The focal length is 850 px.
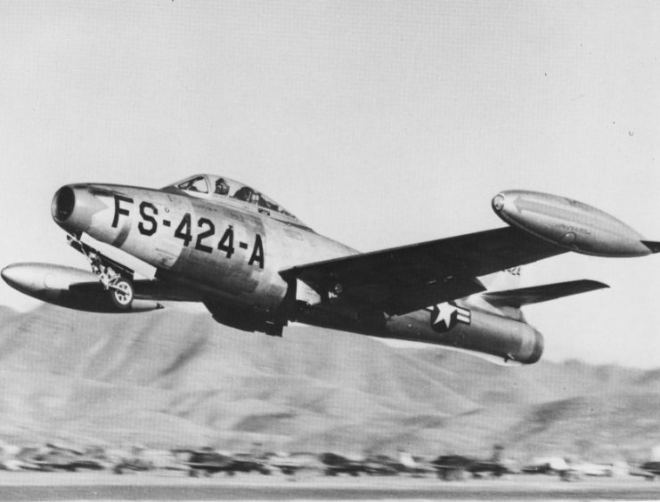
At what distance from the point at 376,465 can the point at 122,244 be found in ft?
38.5

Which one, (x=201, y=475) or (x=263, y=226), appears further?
(x=201, y=475)

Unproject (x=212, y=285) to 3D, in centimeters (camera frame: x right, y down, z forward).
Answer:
(-196, 57, 1423)

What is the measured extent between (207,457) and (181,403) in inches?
1645

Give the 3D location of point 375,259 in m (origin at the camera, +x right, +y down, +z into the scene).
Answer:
(0.78, 0.15, 14.73)

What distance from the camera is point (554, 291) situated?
679 inches

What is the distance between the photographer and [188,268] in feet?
45.5

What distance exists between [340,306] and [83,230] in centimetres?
497

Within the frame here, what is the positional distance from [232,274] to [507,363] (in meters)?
7.63

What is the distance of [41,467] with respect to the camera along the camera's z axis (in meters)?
18.9

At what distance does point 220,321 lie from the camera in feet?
52.3

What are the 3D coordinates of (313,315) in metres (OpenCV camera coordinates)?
(-0.29, 1.18, 15.56)

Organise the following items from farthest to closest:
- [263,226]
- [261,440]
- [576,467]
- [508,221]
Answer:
[261,440], [576,467], [263,226], [508,221]

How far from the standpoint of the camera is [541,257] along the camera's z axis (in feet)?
46.4

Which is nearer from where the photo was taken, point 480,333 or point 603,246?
point 603,246

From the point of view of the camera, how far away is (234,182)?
14.9 m

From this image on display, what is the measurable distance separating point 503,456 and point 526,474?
30.3 metres

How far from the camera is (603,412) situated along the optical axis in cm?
5647

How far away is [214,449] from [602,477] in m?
32.1

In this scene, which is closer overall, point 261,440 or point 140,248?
point 140,248

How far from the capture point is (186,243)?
13.7 m

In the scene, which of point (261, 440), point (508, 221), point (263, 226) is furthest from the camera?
point (261, 440)

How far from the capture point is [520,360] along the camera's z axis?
1873 cm
